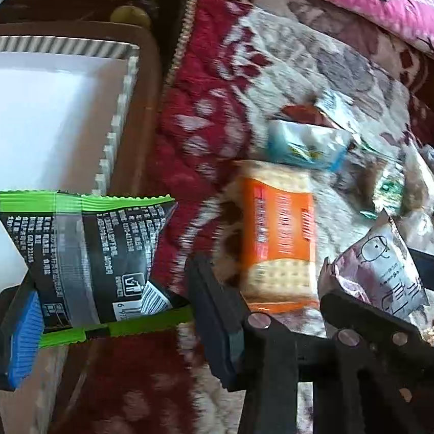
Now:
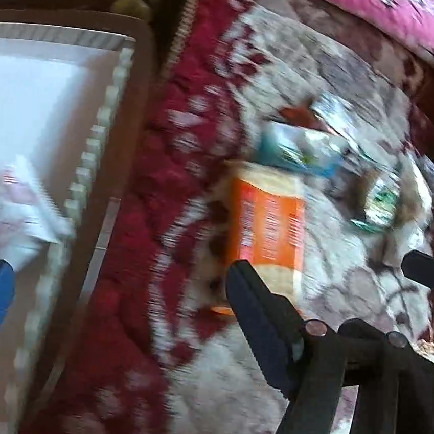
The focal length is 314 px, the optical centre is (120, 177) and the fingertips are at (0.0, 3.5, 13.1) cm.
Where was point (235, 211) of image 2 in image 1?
[249, 209]
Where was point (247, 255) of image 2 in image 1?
[264, 251]
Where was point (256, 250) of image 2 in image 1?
[272, 246]
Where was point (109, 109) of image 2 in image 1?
[120, 116]
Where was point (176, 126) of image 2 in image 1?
[184, 130]
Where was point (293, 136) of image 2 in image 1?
[300, 132]
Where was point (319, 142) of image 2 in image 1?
[324, 137]
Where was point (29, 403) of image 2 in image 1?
[57, 411]
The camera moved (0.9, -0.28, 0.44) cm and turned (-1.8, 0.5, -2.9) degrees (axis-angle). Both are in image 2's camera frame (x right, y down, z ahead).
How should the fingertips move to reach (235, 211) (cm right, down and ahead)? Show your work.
In image 1: (249, 209)
Lens distortion: small
Without the rotation = (249, 209) rotated by (1.8, -0.5, 2.9) degrees = (244, 205)
Parallax in x = 244 - 235 = 9 px, too small to triangulate
Depth by eye ≈ 21.1 cm
Right of the camera ≈ 8.1 cm
Down from the camera ≈ 2.4 cm
From the fingertips = (right, down, depth) - fingertips = (8.1, 2.4, 21.1) - (0.0, 3.5, 13.1) = (8.1, -1.1, 8.0) cm
Between the fingers? no
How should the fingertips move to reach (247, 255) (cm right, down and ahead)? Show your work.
In image 1: (264, 251)
Lens distortion: too large to triangulate
Depth by eye ≈ 19.2 cm
Right of the camera ≈ 8.4 cm
Down from the camera ≈ 5.2 cm
From the fingertips = (right, down, depth) - fingertips = (8.4, 5.2, 19.2) - (0.0, 3.5, 13.1) = (8.4, 1.7, 6.1) cm
Between the fingers? no
